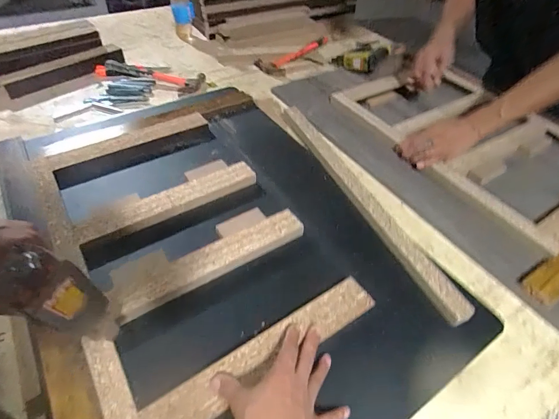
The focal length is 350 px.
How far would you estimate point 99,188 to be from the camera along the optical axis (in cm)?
64.0

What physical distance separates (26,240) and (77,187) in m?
0.36

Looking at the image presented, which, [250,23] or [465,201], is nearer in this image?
[465,201]

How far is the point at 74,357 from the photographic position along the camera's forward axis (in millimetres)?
421

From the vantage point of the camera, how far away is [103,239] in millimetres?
542

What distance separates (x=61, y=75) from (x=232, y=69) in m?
0.45

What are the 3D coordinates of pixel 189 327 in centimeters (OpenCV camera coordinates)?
(-12.3, 16.2, 47.8)

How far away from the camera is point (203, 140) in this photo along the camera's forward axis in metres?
0.75

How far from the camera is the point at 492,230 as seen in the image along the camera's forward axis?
0.62 m

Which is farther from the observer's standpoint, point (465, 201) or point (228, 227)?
point (465, 201)

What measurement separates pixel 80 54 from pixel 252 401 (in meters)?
1.00

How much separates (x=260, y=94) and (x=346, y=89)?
0.764 ft

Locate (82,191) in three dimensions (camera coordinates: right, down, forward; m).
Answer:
(-0.355, -0.033, 0.627)

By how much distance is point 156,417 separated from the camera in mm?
375

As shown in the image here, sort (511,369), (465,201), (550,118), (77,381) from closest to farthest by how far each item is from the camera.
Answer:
(77,381), (511,369), (465,201), (550,118)

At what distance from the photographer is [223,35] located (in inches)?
44.11

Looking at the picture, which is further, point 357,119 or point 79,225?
point 357,119

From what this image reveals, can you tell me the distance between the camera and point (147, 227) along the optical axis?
57.0cm

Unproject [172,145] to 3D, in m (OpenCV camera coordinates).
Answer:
(-0.225, -0.134, 0.729)

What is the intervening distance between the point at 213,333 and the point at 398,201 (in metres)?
0.42

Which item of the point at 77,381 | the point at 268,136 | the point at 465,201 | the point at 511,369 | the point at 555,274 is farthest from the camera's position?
the point at 268,136

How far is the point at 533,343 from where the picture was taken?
489mm

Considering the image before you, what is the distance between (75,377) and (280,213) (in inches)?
13.91
